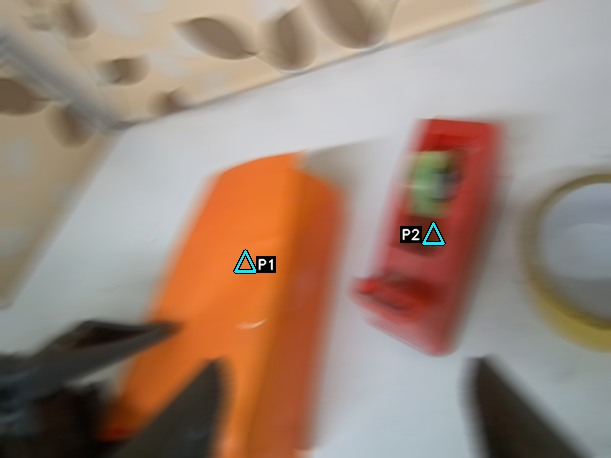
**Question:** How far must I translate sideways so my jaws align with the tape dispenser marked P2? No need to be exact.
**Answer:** My estimate is 6 cm to the right.

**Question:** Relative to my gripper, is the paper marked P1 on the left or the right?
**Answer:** Left, no doubt.

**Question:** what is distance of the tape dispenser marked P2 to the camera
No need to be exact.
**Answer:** Its depth is about 23 cm.

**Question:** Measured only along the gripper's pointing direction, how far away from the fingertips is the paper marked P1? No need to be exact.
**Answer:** 14 cm along the approach axis.

